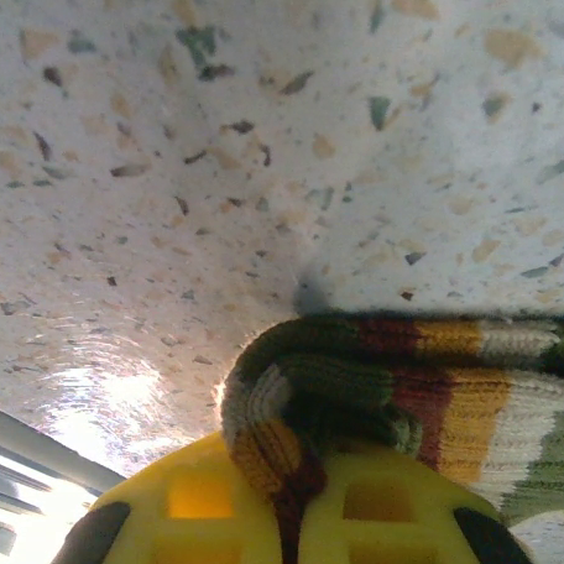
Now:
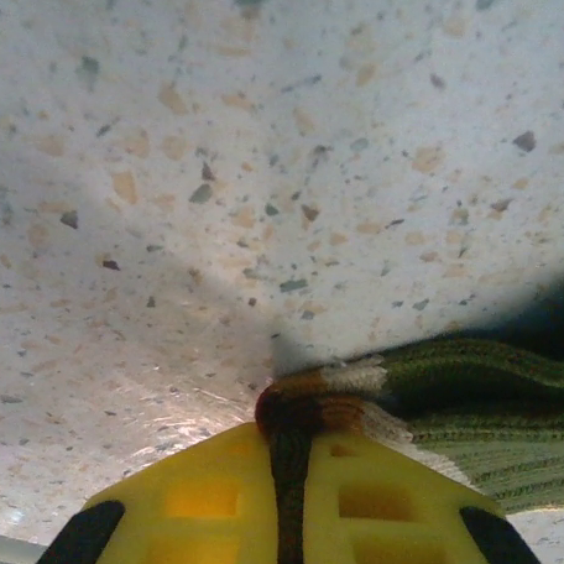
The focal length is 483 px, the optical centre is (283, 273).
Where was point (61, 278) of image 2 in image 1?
[355, 293]
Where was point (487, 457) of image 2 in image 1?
[560, 495]
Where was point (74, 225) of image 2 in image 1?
[412, 262]
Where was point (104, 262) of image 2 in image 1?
[404, 293]
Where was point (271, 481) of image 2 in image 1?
on the gripper
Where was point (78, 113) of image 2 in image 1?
[512, 193]
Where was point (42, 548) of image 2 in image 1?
[93, 464]
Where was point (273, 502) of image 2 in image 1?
on the gripper
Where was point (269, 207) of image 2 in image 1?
out of view
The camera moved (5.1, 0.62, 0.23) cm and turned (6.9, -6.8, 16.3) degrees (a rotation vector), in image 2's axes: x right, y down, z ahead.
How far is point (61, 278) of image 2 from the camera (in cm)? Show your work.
Same point in image 1: (355, 293)
Lens distortion: small
Corrected for the turn = (355, 293) rotated by (-6.9, 6.8, -16.3) degrees = (427, 322)
Shift in x = 427 − 61 = 366 px
Pixels from centre = 427 − 283 = 144 px
Depth = (focal length × move right − pixels from centre × move ahead) ÷ shift = (483 × 5.1 − 144 × 0.23) ÷ 366 = (2463.3 − 33.12) ÷ 366 = 2430.18 ÷ 366 = 6.6 cm
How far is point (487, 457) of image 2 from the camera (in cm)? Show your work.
Same point in image 1: (560, 495)
Lens distortion: small
Corrected for the turn = (560, 495) rotated by (-6.9, 6.8, -16.3) degrees = (732, 482)
Shift in x = 732 − 487 = 245 px
Pixels from centre = 732 − 283 = 449 px
Depth = (focal length × move right − pixels from centre × move ahead) ÷ shift = (483 × 5.1 − 449 × 0.23) ÷ 245 = (2463.3 − 103.27) ÷ 245 = 2360.03 ÷ 245 = 9.6 cm
